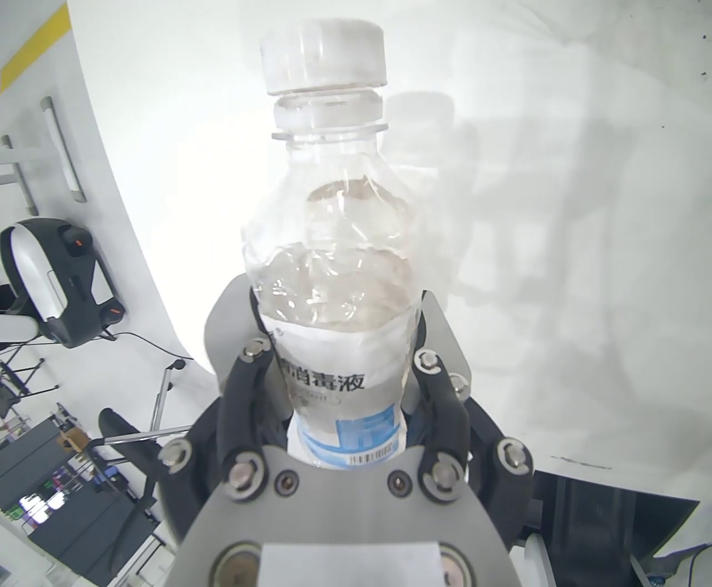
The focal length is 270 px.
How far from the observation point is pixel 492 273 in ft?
0.428

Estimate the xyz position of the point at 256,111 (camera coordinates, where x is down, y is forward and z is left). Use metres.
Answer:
(-0.099, 0.138, 0.048)

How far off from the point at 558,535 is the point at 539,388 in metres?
0.703

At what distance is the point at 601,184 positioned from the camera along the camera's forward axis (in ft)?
0.323

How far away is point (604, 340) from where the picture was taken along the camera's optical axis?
123 mm

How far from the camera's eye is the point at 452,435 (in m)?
0.068

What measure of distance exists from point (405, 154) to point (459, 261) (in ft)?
0.190

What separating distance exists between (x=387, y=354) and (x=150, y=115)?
0.701 ft

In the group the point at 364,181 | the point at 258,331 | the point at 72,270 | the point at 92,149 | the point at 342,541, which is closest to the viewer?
the point at 342,541

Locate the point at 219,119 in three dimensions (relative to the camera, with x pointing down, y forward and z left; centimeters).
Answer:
(-10.2, 14.8, 7.3)

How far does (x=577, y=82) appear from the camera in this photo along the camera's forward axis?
0.088m

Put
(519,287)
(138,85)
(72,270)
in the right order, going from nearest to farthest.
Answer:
1. (519,287)
2. (138,85)
3. (72,270)

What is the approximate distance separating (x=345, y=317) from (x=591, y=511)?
81.3 centimetres

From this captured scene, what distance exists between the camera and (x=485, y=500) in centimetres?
6.2

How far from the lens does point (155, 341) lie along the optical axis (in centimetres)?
152.5

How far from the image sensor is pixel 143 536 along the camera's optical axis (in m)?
2.946

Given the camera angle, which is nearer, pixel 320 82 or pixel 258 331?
pixel 320 82

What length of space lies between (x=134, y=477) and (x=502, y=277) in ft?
13.908

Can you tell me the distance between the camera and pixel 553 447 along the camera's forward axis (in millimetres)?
161

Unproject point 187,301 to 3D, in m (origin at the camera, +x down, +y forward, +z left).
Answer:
(0.005, 0.242, 0.146)

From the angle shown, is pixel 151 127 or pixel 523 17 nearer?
pixel 523 17

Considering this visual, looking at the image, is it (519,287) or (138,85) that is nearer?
(519,287)

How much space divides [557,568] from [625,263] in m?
0.781
